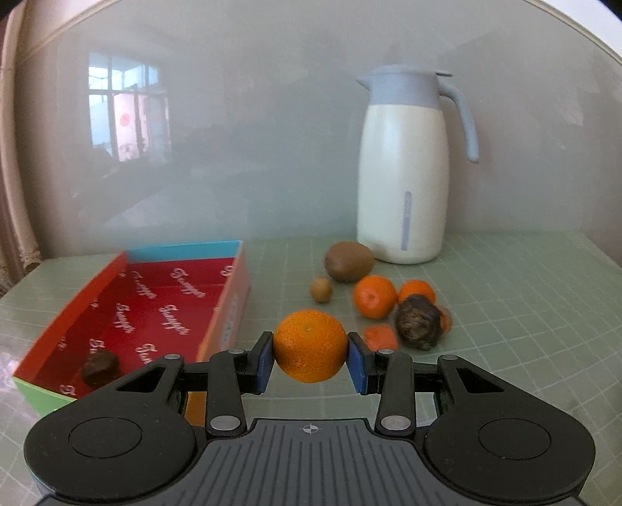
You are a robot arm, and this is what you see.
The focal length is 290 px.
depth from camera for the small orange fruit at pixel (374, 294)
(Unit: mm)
265
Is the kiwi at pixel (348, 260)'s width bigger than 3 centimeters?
Yes
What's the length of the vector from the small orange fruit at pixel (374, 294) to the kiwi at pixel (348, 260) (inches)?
2.8
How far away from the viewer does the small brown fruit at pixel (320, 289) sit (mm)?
299
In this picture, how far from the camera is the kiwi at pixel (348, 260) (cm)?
32.8
